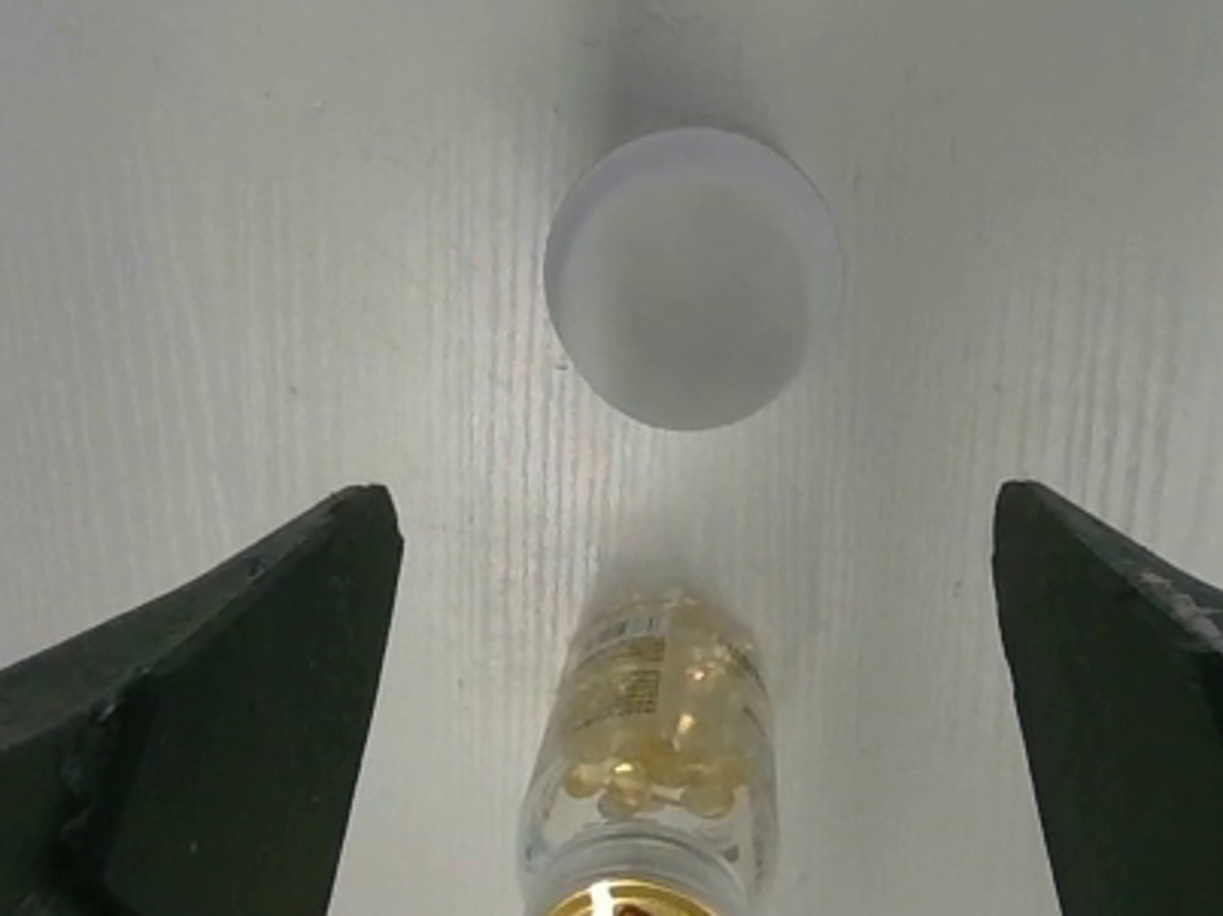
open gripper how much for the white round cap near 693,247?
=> 0.046 m
